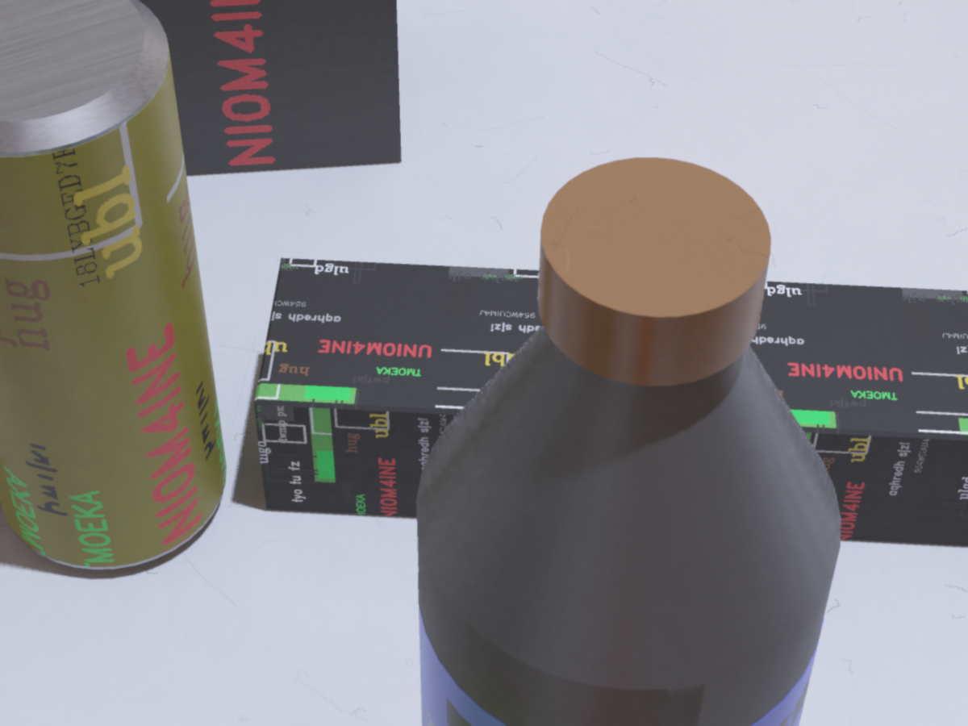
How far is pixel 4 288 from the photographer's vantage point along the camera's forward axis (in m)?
0.382

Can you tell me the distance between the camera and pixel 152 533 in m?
0.444

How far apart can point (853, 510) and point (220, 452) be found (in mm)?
146

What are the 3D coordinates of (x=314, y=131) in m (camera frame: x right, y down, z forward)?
(-0.046, -0.063, 0.537)

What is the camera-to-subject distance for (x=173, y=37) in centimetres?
50.9

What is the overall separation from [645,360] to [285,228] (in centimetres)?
29.0

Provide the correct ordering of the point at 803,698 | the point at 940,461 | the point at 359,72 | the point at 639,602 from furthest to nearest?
the point at 359,72
the point at 940,461
the point at 803,698
the point at 639,602

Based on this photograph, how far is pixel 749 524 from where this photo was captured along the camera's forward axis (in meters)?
0.274

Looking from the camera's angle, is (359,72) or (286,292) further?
(359,72)

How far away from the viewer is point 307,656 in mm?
438

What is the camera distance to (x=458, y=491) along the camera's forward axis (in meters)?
0.286

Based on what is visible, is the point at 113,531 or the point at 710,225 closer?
the point at 710,225

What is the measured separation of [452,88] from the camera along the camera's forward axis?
57.1 cm

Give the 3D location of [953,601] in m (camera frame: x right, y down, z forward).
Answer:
(0.107, 0.054, 0.449)

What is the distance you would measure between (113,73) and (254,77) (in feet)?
0.519

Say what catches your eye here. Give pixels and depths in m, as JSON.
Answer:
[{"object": "bottle", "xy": [629, 483], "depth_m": 0.266}]

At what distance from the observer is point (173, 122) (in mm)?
381

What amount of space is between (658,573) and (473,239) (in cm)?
26.6
